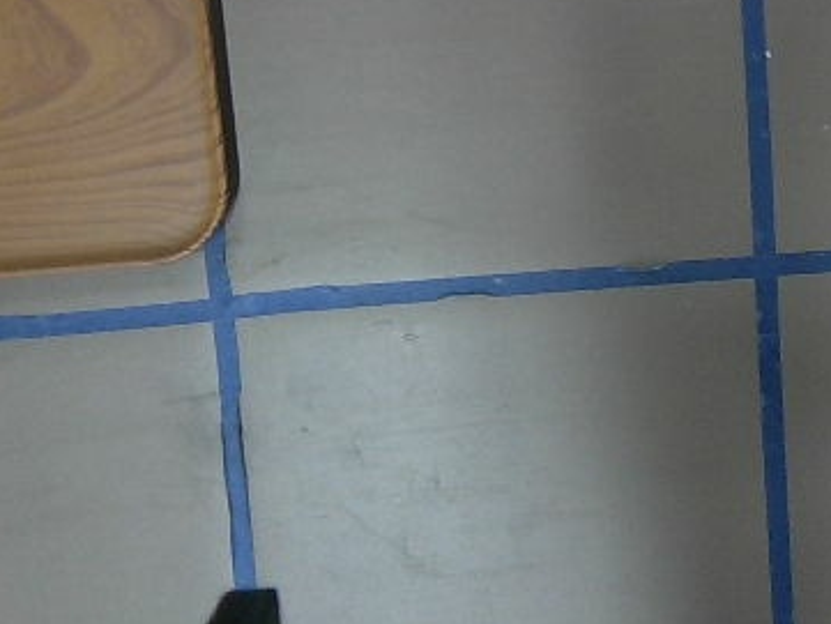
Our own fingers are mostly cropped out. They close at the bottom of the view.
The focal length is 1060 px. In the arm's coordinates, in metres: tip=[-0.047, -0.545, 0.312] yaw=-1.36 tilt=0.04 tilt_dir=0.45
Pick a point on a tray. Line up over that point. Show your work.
Tray: pixel (1, 86)
Going straight down, the gripper lands at: (553, 310)
Gap right in the image ≈ -0.239 m
Gap up in the image ≈ 0.100 m
Image right, in the arm's axes = (cos(yaw), sin(yaw)) = (cos(-1.36), sin(-1.36)) = (0.209, -0.978)
Image up, in the arm's axes = (-sin(yaw), cos(yaw)) = (0.978, 0.209)
Move = gap right × image right + gap up × image up = -0.239 × (0.209, -0.978) + 0.100 × (0.978, 0.209) = (0.048, 0.255) m
Target = tip + move = (-0.047, -0.545) + (0.048, 0.255) = (0.001, -0.290) m
Length of the move = √(0.048² + 0.255²) = 0.259 m
Lined up already (within 0.02 m)? 0.259 ≥ 0.02, so no
